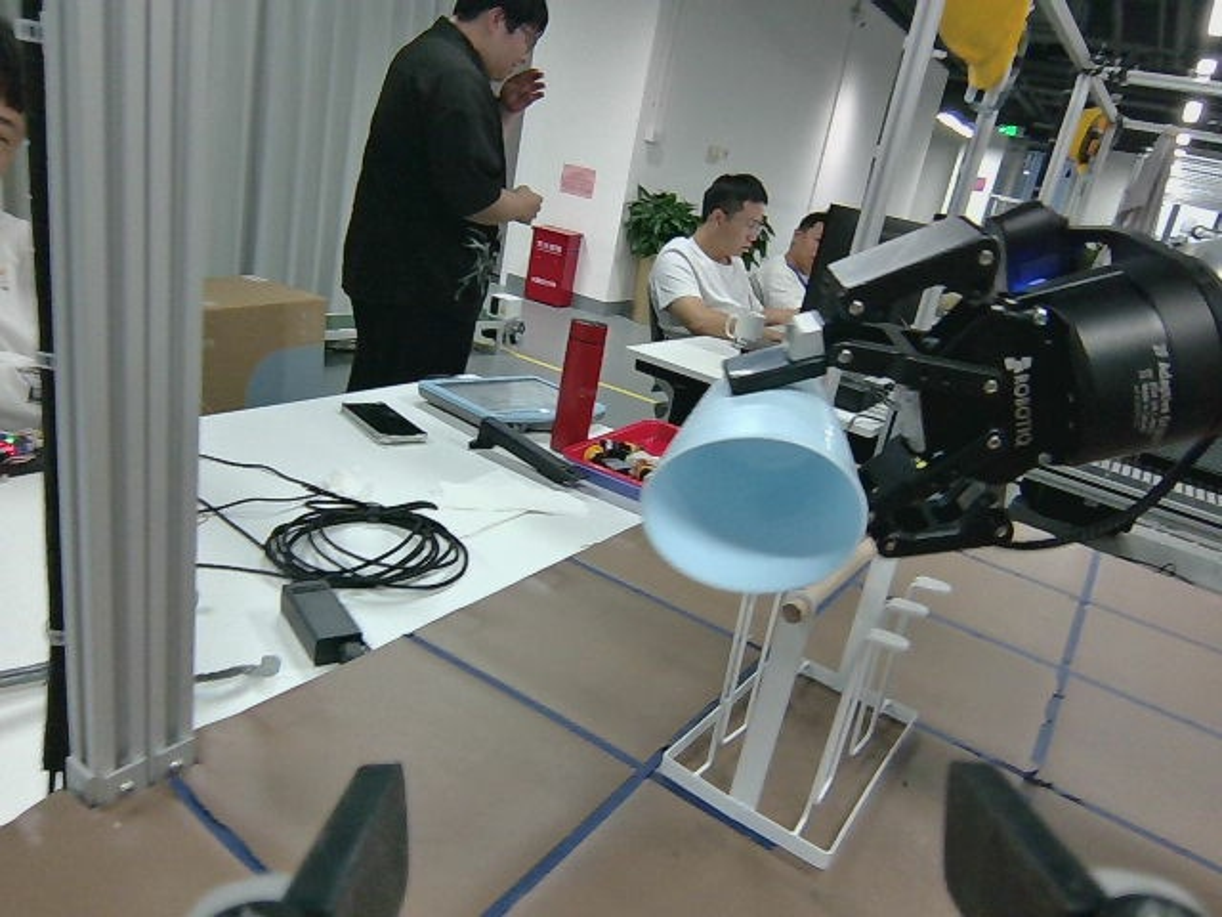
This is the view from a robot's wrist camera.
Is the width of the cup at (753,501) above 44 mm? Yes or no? Yes
